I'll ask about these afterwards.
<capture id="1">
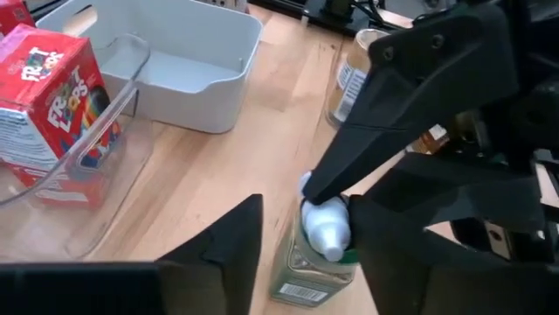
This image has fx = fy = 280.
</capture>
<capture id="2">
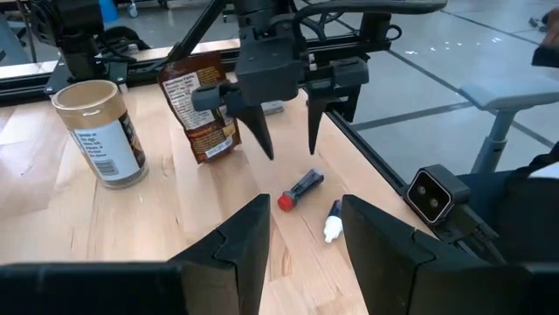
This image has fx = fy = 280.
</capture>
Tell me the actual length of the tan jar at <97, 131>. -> 0.12 metres.
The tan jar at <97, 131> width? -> 0.06 metres.
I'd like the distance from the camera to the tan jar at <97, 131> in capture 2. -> 0.28 metres.
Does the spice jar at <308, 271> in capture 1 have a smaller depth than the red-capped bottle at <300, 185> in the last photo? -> Yes.
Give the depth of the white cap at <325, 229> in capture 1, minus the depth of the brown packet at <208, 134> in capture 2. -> -0.22 metres.
